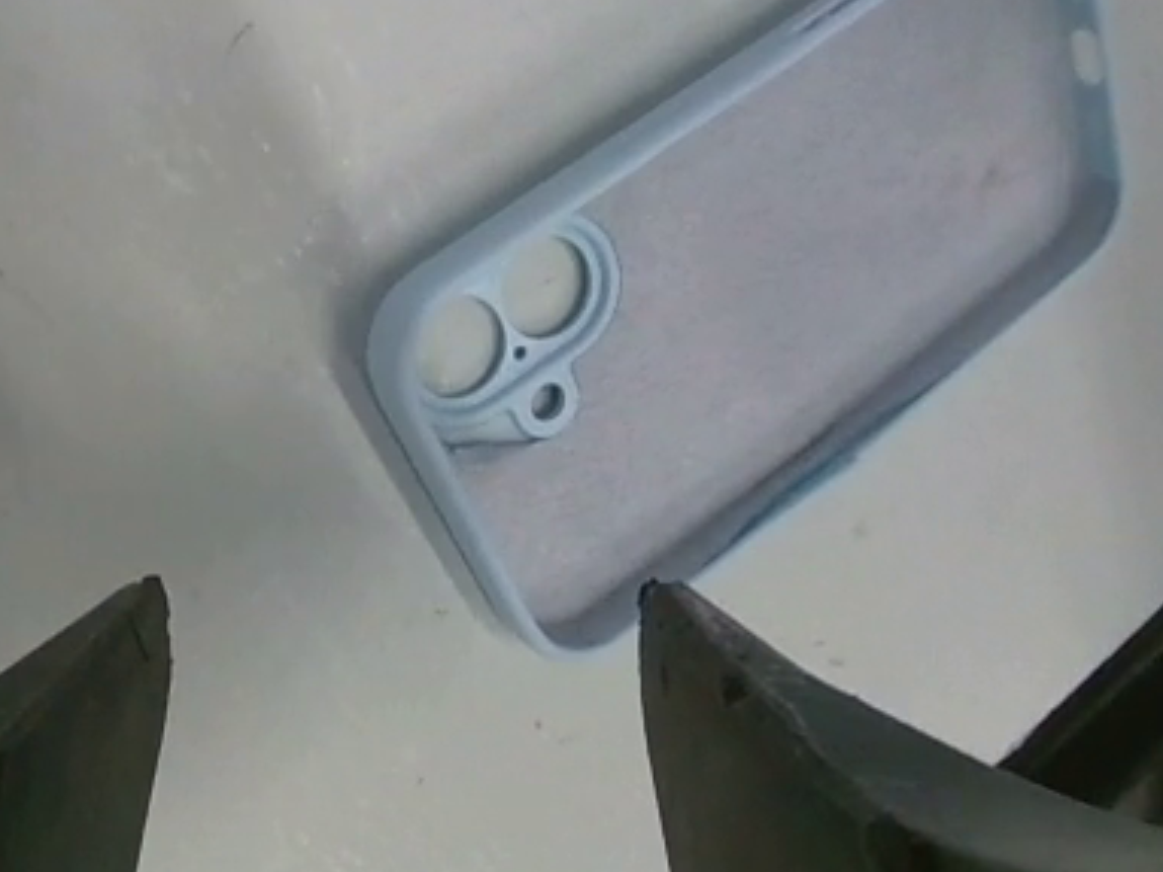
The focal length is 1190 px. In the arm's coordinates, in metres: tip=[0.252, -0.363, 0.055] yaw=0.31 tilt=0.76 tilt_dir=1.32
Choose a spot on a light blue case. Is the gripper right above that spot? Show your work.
Light blue case: pixel (772, 262)
Spot straight below the gripper: (278, 504)
Offset right in the image ~ 0.098 m
Offset up in the image ~ 0.033 m
Image right, in the arm's axes = (cos(yaw), sin(yaw)) = (cos(0.31), sin(0.31)) = (0.952, 0.305)
Image up, in the arm's axes = (-sin(yaw), cos(yaw)) = (-0.305, 0.952)
Move = offset right * image right + offset up * image up = 0.098 * (0.952, 0.305) + 0.033 * (-0.305, 0.952) = (0.083, 0.061) m
Goal = tip + move = (0.252, -0.363) + (0.083, 0.061) = (0.335, -0.302) m
Distance to move = sqrt(0.083**2 + 0.061**2) = 0.103 m
Lined up (within 0.02 m)? 0.103 >= 0.02, so no
